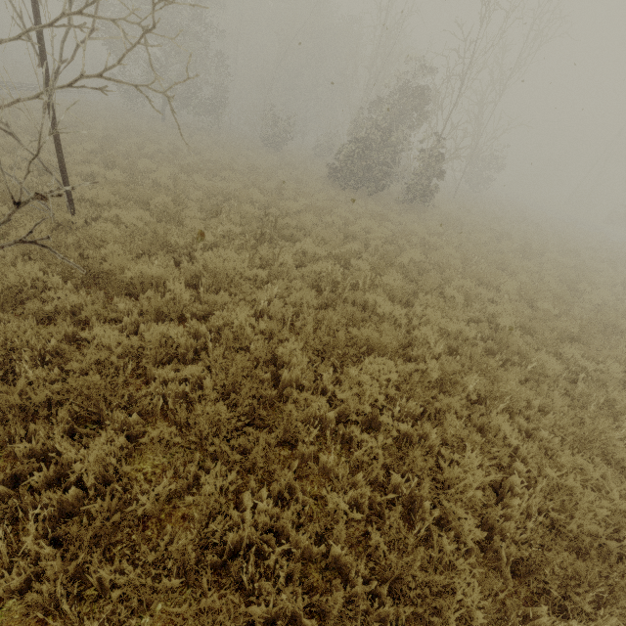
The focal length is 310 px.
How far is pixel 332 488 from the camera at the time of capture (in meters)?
3.49

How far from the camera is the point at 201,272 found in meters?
6.27

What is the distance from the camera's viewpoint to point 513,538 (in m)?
3.27

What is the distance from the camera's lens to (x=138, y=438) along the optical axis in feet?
11.2

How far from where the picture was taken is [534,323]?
7281 mm

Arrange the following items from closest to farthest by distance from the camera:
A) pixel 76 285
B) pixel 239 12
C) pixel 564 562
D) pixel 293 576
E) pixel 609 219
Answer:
pixel 293 576 < pixel 564 562 < pixel 76 285 < pixel 609 219 < pixel 239 12

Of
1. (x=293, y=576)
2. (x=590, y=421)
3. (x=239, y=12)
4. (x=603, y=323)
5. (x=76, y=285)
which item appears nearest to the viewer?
(x=293, y=576)

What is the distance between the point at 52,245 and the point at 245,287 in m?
3.59

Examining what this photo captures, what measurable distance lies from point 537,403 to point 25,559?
6329 mm

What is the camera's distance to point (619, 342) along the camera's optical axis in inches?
290

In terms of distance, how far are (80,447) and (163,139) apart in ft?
66.7

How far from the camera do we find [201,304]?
584cm

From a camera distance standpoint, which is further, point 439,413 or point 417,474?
point 439,413

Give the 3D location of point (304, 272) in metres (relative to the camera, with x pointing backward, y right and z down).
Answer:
(-7.33, -0.19, -0.95)

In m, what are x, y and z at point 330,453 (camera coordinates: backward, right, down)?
(-3.86, 0.21, 1.73)

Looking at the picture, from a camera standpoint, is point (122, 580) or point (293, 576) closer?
point (122, 580)

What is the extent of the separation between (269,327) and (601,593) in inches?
183

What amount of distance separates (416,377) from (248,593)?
3168 millimetres

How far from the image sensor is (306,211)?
1156cm

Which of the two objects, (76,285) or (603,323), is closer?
(76,285)

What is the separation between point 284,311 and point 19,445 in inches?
146

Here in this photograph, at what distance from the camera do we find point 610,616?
2848mm
